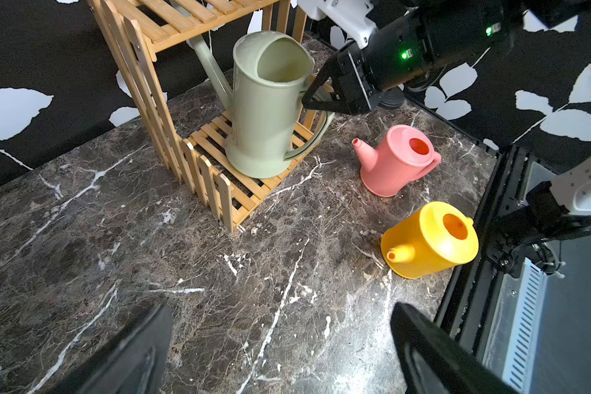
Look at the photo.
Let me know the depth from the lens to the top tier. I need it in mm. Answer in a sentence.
Looking through the camera, the top tier is about 240 millimetres away.
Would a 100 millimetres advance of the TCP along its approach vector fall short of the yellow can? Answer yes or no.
yes
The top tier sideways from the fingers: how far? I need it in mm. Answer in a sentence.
Seen from the wrist camera, the top tier is offset from the fingertips by 102 millimetres left.
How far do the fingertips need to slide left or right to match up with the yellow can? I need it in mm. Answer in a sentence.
Lining my fingers up with the yellow can takes a sideways move of 227 millimetres right.
